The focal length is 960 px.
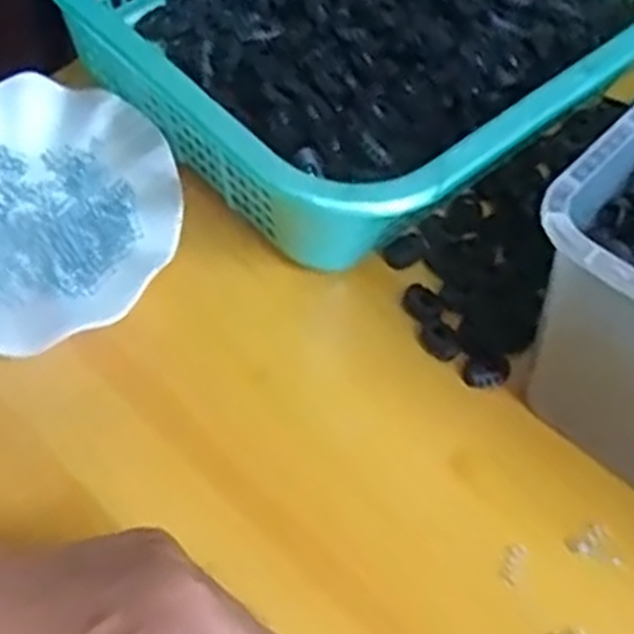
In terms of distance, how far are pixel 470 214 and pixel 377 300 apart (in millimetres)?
79

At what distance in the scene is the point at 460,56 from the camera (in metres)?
0.556

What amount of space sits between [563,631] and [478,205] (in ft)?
0.774

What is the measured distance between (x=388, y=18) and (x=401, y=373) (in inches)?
7.99

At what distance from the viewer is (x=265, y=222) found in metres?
0.497

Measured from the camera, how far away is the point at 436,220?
54.6cm

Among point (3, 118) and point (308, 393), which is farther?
point (3, 118)

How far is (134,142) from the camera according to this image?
0.527 meters

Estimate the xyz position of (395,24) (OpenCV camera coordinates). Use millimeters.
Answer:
(42, -162, 541)

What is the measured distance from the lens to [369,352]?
49.5cm

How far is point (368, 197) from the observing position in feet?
1.394

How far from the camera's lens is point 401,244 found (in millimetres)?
526

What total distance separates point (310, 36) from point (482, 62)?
99 mm

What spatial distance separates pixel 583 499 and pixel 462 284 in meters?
0.125

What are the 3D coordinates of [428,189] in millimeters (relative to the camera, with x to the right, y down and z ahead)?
(48, -56, 427)

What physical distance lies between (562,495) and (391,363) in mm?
103

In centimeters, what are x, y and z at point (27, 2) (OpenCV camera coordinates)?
(-28.0, -30.4, 90.3)

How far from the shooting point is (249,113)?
1.740ft

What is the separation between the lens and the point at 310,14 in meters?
0.570
